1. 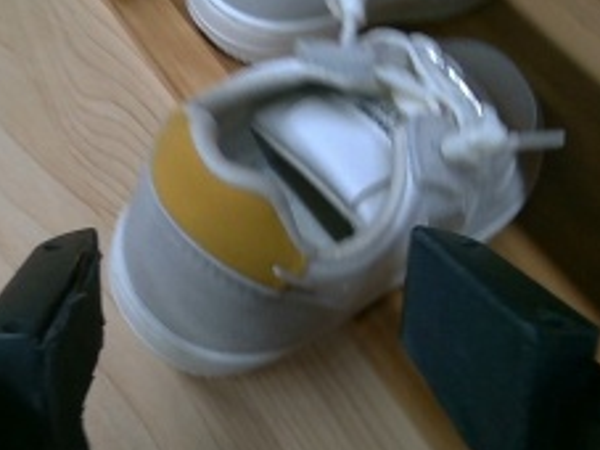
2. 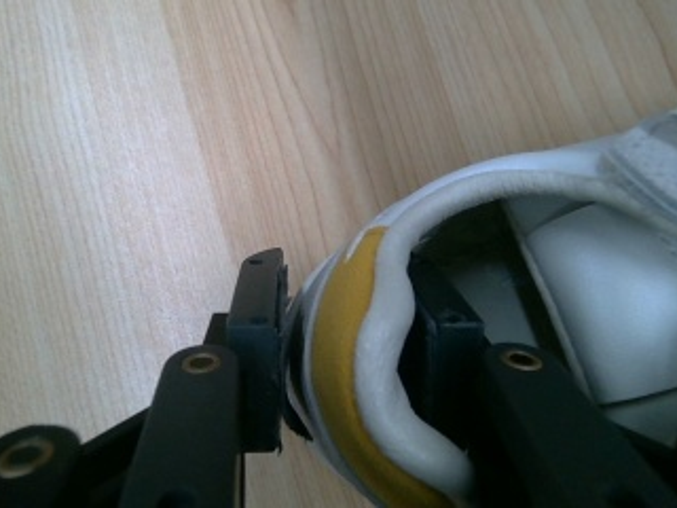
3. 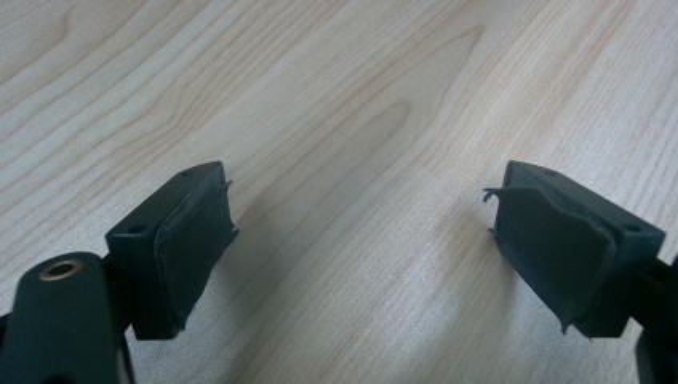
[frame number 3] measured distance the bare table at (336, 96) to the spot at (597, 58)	102 millimeters
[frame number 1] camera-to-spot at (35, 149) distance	194 millimeters
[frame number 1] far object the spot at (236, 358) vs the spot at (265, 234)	the spot at (236, 358)
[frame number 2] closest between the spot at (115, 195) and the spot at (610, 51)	the spot at (115, 195)
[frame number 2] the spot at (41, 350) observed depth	122 millimeters
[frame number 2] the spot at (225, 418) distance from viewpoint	58 millimeters
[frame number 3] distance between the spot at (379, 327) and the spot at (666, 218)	97 millimeters
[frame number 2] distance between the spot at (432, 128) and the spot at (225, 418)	111 millimeters
